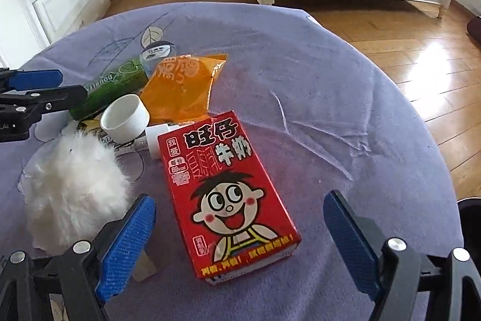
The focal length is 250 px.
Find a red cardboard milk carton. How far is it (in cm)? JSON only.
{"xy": [235, 223], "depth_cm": 10.2}
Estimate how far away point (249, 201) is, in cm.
10.9
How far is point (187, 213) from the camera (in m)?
0.107
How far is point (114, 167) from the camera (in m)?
0.113
